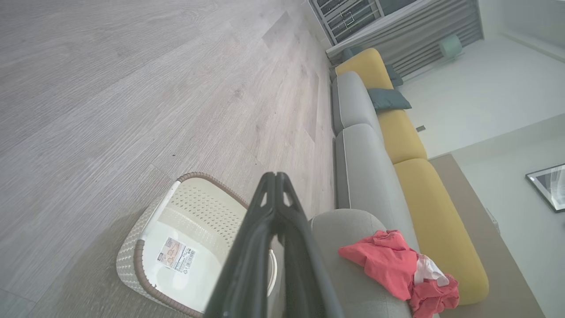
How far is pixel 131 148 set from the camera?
1.644 ft

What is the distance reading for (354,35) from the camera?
3.657m

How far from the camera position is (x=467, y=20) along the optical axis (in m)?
3.123

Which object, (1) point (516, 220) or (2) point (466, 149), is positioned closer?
(1) point (516, 220)

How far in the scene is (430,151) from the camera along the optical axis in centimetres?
241.7

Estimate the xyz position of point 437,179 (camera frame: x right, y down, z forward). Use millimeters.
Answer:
(1379, 249, 1838)

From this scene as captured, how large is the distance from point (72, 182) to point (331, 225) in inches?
28.46

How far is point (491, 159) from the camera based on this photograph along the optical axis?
2.164 metres

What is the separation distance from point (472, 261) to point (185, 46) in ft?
6.531

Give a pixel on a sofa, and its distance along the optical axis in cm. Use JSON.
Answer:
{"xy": [366, 176], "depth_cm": 141.8}

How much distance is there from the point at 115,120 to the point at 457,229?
6.572 feet

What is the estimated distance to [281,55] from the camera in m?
1.666

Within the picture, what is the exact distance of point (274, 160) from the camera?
3.292 ft

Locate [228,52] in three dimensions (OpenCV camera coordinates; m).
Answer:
(-0.248, -0.475, 1.021)

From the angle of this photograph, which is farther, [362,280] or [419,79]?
[419,79]

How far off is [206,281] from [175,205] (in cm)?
20.3

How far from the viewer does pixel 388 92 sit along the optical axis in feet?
9.334

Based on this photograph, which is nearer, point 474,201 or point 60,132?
point 60,132
